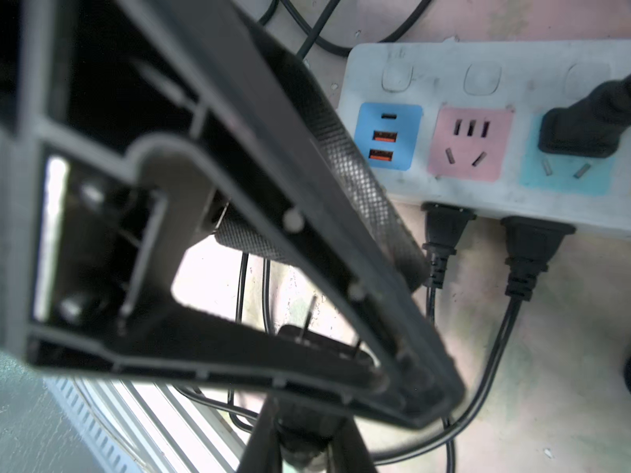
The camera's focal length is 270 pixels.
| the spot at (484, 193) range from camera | 0.143 m. |
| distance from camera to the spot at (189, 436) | 0.221 m. |
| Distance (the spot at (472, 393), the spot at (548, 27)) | 0.202 m. |
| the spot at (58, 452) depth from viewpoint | 0.262 m. |
